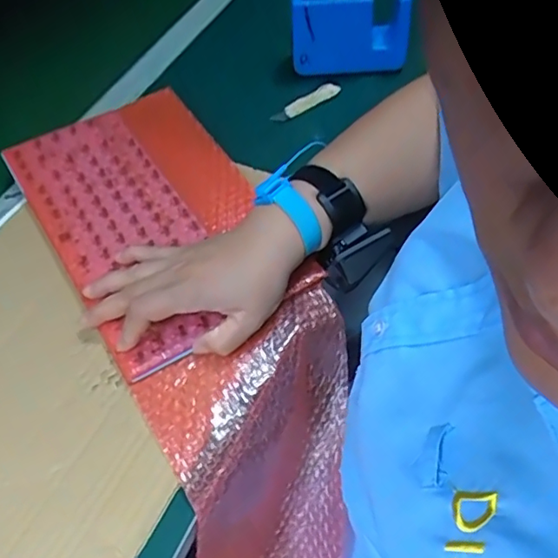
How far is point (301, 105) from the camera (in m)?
0.610
